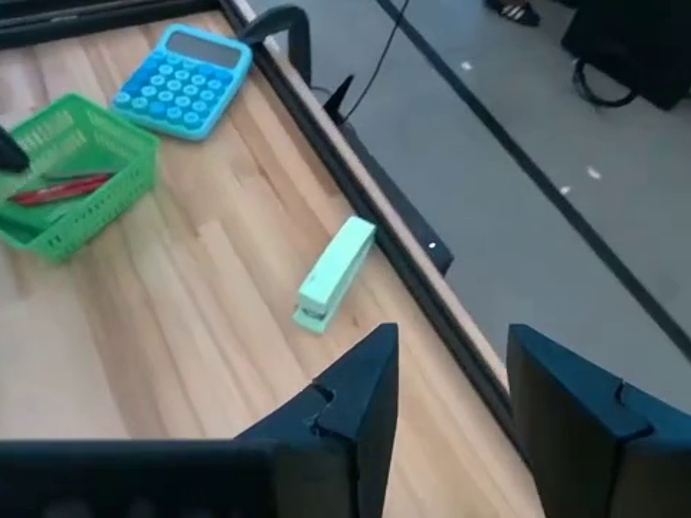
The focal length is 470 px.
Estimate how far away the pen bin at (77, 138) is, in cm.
44.2
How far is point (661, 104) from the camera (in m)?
2.09
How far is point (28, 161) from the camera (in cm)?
33.6
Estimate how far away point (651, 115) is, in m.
2.08
